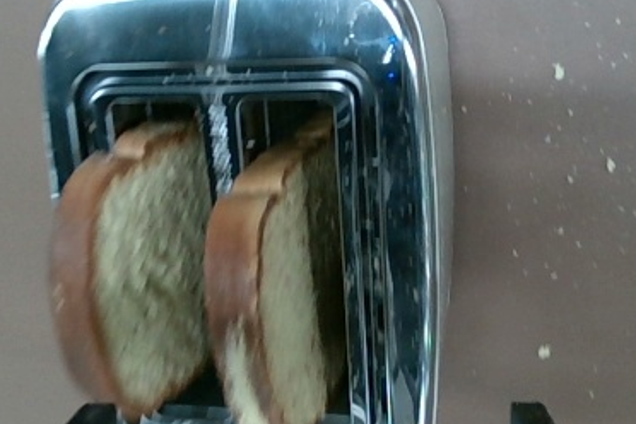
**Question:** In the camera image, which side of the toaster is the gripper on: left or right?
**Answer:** right

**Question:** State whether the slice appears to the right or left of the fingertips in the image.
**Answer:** left

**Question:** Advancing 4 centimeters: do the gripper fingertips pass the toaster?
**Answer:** nope

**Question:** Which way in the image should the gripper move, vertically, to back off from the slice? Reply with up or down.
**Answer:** down

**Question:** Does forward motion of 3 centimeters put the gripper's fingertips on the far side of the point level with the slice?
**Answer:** nope

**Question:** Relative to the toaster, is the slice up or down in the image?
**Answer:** down

